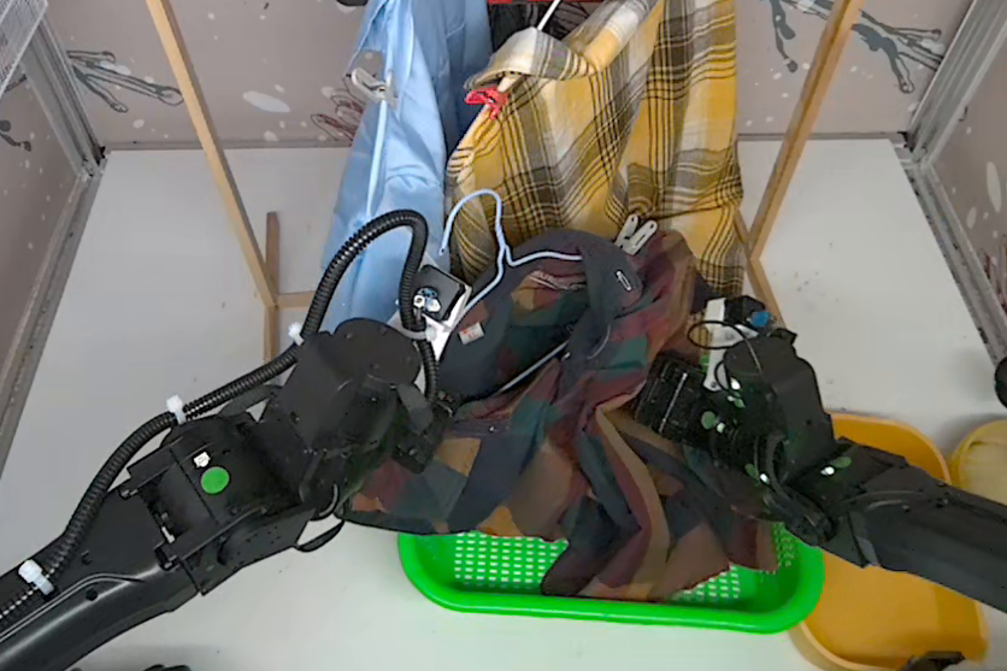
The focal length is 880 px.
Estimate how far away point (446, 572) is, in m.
0.863
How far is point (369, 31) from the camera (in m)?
0.677
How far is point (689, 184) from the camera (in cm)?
105.6
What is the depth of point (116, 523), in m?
0.469
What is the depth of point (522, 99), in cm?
74.0
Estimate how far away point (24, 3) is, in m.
0.901
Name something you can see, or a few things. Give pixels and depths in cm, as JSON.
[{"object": "red clothespin", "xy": [495, 99], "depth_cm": 69.5}]
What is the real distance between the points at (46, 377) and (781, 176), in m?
0.863
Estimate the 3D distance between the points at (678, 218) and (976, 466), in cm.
39.6
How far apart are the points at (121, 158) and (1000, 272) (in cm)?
119.6
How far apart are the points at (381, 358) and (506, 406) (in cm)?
21.5
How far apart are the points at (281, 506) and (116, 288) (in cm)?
67.3
